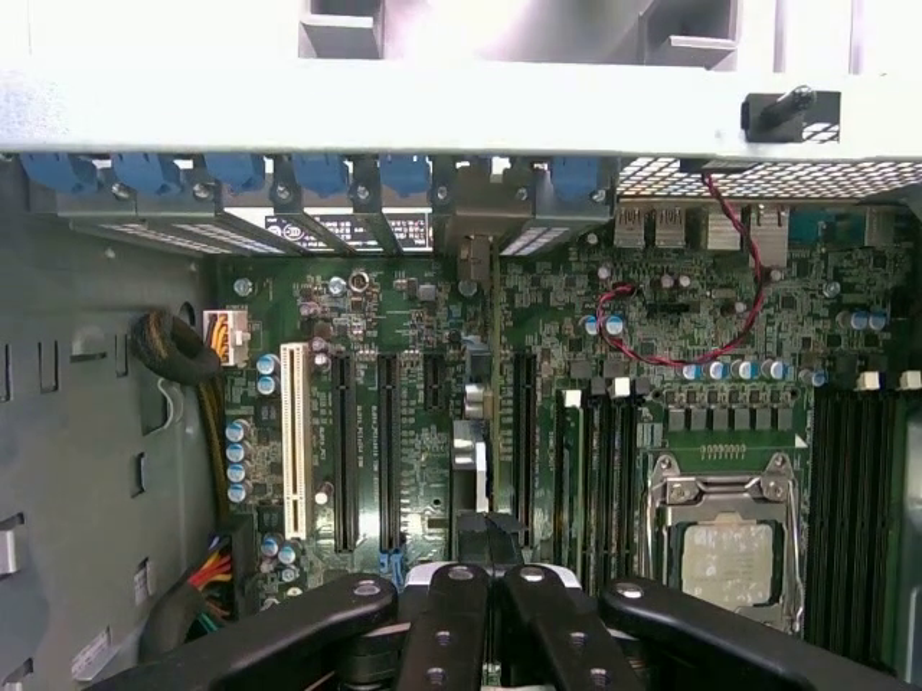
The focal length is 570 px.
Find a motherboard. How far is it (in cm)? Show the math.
Position in the image: (673, 474)
Edges: (226, 437), (893, 422)
Span in pixels = √((893 − 226)² + (437 − 422)²) = 667 px
True span ≈ 30.9 cm
Depth = focal length × true span / span in pixels = 570 × 30.9 / 667 = 26.4 cm
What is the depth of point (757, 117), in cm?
10.7
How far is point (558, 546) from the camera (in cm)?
26.3
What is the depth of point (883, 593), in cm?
27.2
